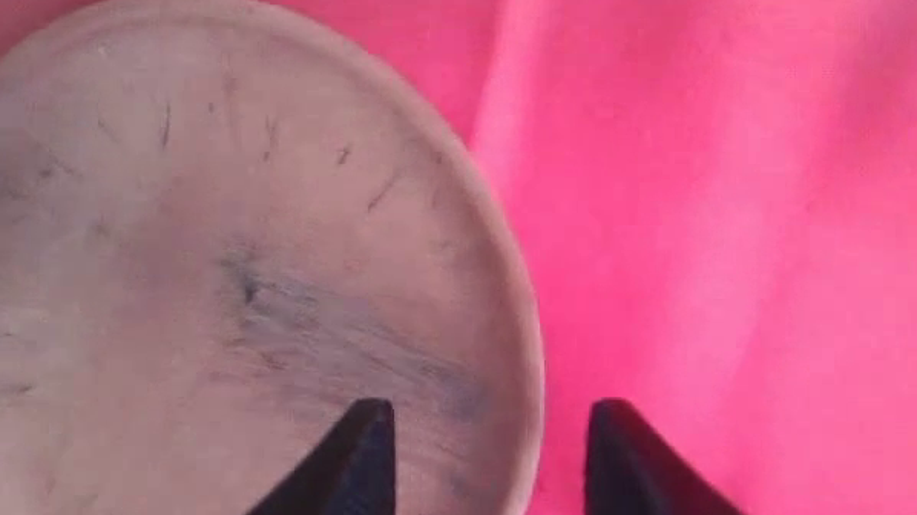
1. what's the in-plane offset to the round brown plate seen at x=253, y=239 from the tool tip's line
Report lengths in inches. Use signs: + is left and up.
[2.0, 0.7]
2. gripper pushed 0.9 inches where it points... still short of the round brown plate? Reply YES or NO.
YES
